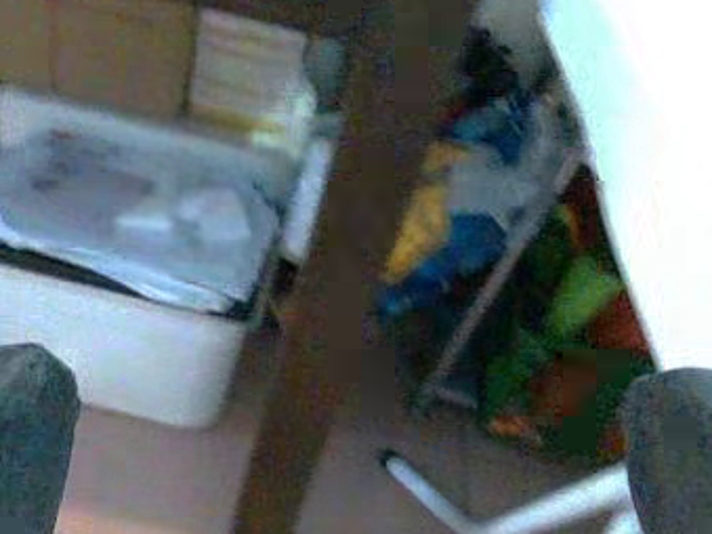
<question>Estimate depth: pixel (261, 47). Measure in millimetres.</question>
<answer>1057 mm</answer>
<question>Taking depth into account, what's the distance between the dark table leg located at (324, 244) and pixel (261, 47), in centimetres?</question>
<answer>49 cm</answer>
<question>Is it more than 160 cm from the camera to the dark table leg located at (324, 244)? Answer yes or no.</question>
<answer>no</answer>
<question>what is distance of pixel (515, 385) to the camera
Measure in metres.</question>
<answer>1.07 m</answer>
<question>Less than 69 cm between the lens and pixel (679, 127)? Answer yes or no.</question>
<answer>yes</answer>
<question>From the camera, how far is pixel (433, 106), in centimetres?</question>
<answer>57 cm</answer>
